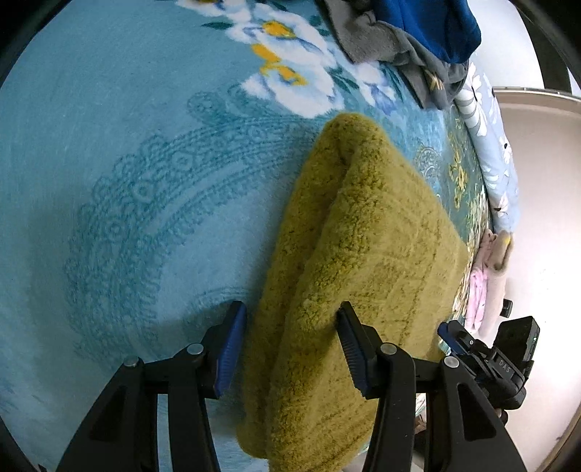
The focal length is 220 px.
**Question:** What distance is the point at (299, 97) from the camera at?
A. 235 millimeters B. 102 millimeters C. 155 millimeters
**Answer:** B.

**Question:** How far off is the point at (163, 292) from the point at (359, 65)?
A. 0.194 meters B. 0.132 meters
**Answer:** A.

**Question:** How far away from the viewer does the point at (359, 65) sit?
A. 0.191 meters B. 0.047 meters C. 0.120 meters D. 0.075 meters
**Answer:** C.

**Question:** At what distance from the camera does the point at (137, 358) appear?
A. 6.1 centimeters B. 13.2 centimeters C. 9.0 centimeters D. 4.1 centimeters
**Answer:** A.

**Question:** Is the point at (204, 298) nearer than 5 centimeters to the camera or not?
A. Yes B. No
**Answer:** B.

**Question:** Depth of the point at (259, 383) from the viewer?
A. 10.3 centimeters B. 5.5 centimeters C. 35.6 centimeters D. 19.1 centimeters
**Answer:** A.

